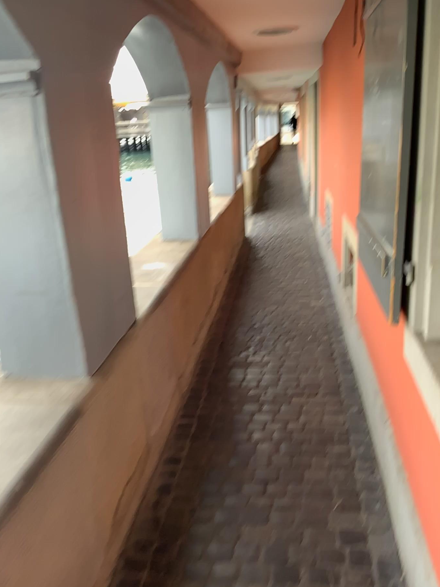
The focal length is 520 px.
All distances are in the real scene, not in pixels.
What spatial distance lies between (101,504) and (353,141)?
3.32 meters

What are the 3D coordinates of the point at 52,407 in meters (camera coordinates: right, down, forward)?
(-0.50, 0.34, 1.54)

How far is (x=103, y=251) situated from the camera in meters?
1.88

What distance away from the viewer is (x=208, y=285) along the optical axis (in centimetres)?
384

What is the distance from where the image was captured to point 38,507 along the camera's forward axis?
1264mm

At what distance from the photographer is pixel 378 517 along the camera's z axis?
197 cm

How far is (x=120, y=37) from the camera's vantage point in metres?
2.01

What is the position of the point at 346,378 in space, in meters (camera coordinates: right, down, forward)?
(0.74, 0.50, 3.05)

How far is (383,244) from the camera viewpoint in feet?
6.67

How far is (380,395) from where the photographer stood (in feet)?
7.51

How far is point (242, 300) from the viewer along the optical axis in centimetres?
450

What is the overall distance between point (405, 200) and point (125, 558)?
1.56 metres

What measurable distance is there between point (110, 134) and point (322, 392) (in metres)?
1.78

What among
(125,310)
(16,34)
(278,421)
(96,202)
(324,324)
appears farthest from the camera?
(324,324)

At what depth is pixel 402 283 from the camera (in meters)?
1.73

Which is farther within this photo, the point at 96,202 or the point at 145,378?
the point at 145,378

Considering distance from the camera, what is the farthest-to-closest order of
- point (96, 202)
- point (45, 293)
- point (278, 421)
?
point (278, 421) → point (96, 202) → point (45, 293)

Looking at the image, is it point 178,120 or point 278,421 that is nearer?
point 278,421

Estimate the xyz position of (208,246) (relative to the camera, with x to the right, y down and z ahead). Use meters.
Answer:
(-0.10, -0.38, 4.17)

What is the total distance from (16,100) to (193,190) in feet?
7.15

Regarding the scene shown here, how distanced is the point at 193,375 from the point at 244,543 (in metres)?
1.37

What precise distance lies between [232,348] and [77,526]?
2139 millimetres

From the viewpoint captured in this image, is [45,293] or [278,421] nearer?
[45,293]
